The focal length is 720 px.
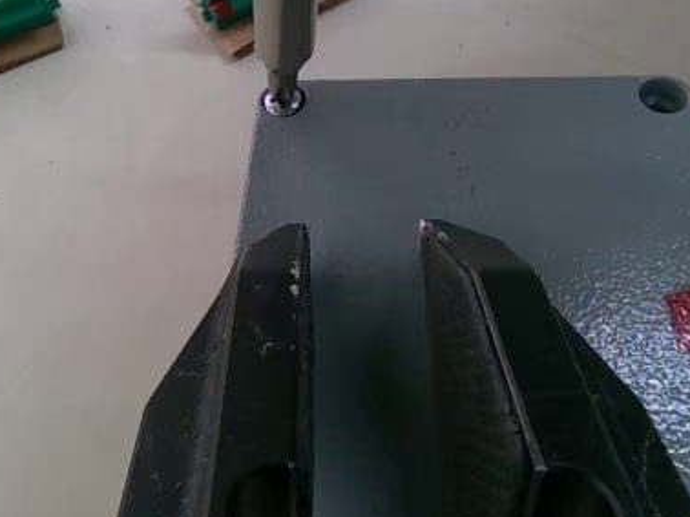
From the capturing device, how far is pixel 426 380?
97mm

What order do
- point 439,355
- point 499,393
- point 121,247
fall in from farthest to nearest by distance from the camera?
point 121,247, point 439,355, point 499,393

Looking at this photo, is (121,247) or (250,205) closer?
(250,205)

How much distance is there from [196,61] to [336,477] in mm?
152

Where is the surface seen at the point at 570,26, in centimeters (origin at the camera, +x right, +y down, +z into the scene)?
(6.5, -6.7, 20.6)

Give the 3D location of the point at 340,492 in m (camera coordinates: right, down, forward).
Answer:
(-0.001, 0.028, 0.090)

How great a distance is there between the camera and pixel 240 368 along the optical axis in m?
0.067

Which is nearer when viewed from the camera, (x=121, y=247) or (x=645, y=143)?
(x=645, y=143)

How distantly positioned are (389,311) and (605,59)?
0.134 meters

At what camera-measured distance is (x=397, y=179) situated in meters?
0.113

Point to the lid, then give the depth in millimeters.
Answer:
[590,227], 109 millimeters

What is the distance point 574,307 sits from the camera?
10.4 cm

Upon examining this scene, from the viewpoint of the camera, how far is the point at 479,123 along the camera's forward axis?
0.385 ft

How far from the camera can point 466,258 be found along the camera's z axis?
0.287 ft

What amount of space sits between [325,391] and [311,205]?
3.0cm

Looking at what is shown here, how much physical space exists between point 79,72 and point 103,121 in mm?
23

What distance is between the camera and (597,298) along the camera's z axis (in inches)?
4.10

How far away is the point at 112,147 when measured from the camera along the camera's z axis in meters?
0.193
